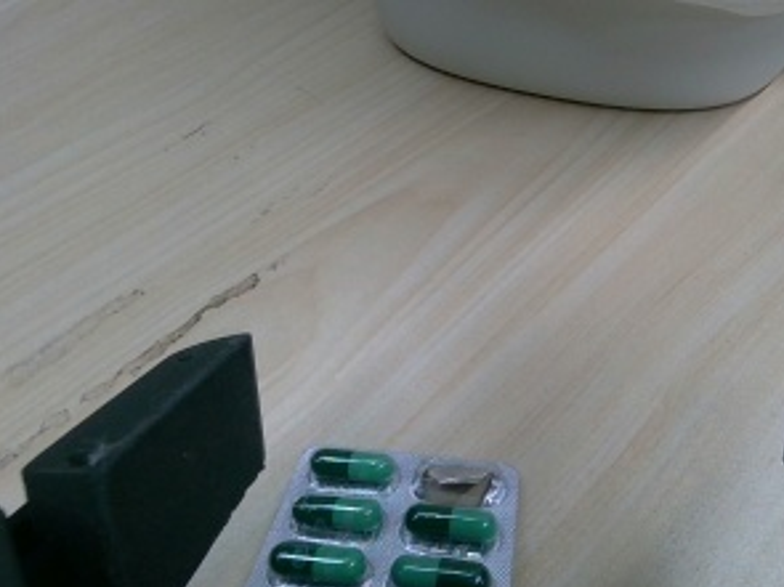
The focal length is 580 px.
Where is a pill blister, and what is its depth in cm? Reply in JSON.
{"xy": [384, 559], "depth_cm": 12.7}
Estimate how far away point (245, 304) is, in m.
0.180
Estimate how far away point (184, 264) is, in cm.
19.0
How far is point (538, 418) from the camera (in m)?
0.155
